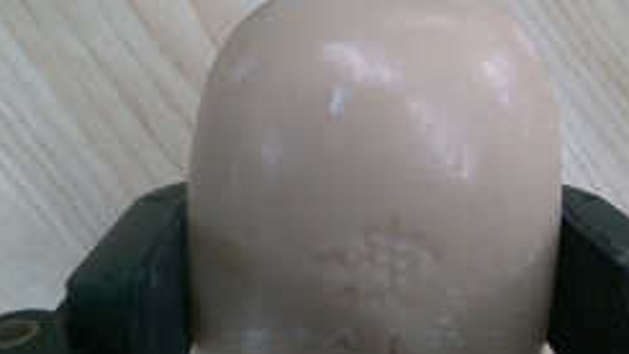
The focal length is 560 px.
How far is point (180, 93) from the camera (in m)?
0.146
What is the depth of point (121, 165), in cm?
14.8
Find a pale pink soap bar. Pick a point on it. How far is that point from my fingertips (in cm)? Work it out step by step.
Where the fingertips would meet: pixel (376, 237), depth ~ 11.2 cm
Pale pink soap bar: pixel (373, 206), depth ~ 7.3 cm
Forward = object depth - fingertip depth = 7.3 - 11.2 = -3.9 cm
Right of the fingertips ~ -0.4 cm
Down from the fingertips ~ -0.6 cm
Straight-line distance = sqrt(forward**2 + right**2 + down**2) = sqrt((-3.9)**2 + (-0.4)**2 + (-0.6)**2) = 4.0 cm
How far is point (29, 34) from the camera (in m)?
0.142
